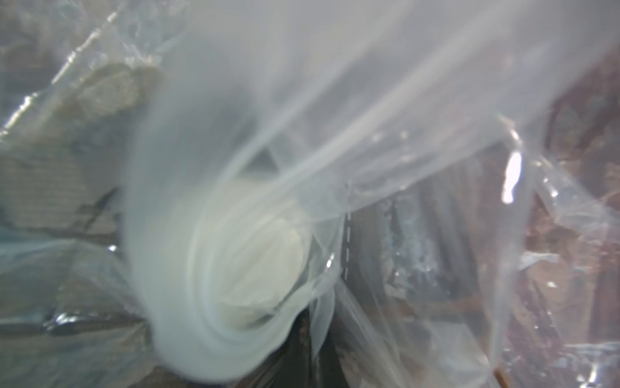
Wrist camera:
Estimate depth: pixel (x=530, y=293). 10.5 centimeters.
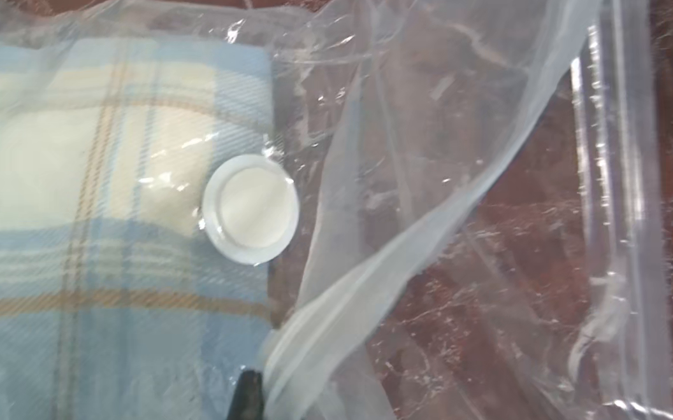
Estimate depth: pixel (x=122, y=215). 19.8 centimeters.
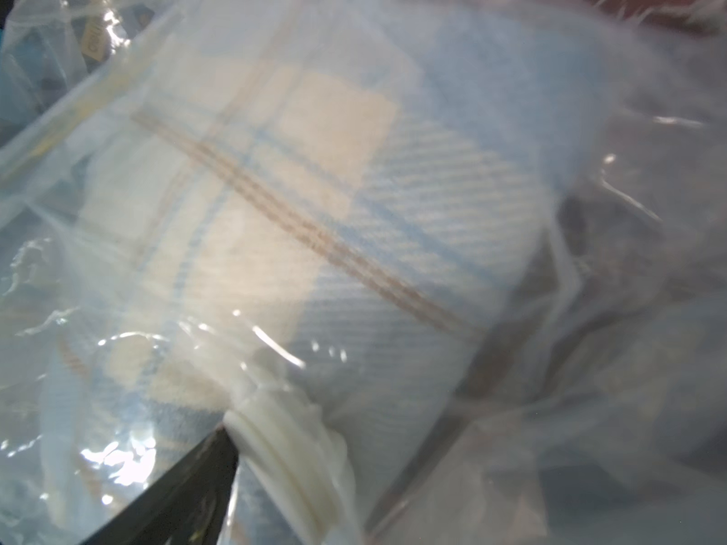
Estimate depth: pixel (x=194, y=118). 9.9 centimeters.
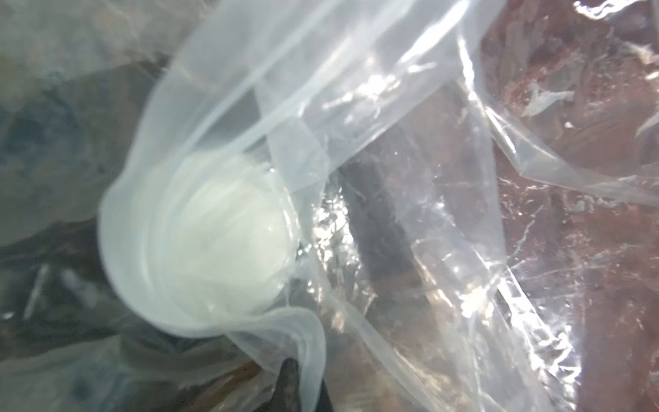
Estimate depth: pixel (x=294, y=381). 8.2 centimeters.
